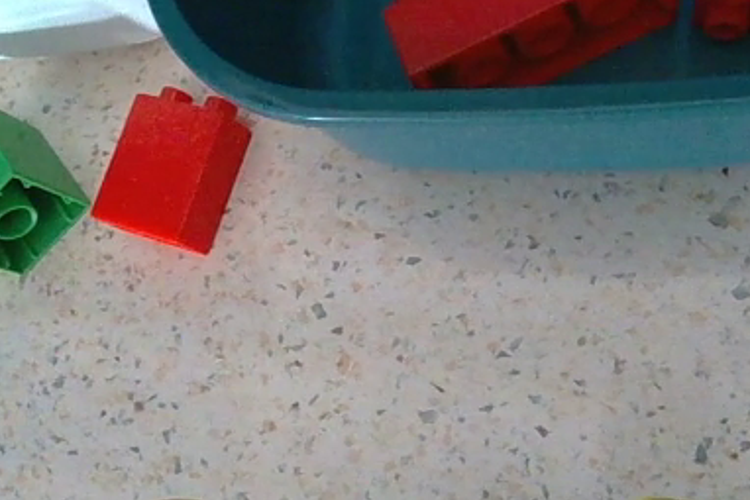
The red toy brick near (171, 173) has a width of 3 centimetres.
